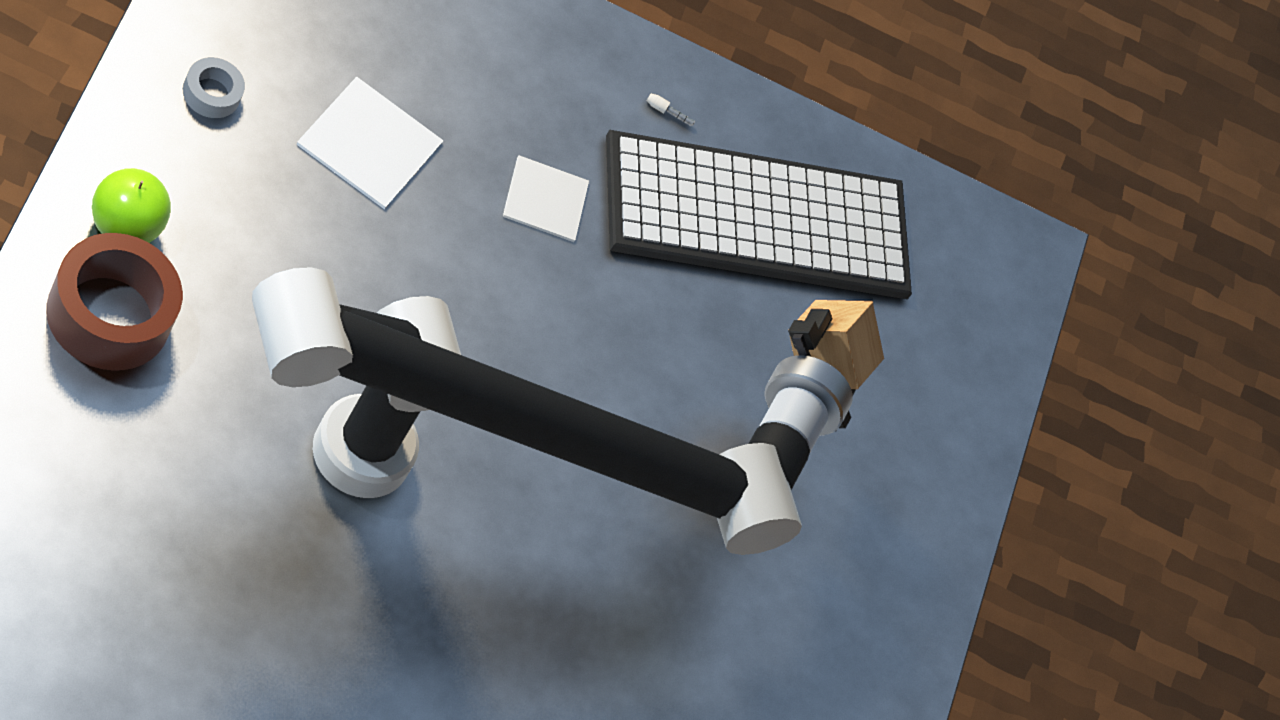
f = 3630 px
Side to side, the width of the roll of tape at (128, 269) is about eleven centimetres.
The distance of the keyboard at (756, 215) from the roll of tape at (128, 269) is about sixty-two centimetres.
The width of the tile at (546, 198) is seven centimetres.
The estimated depth of the roll of tape at (128, 269) from the camera is three hundred sixteen centimetres.
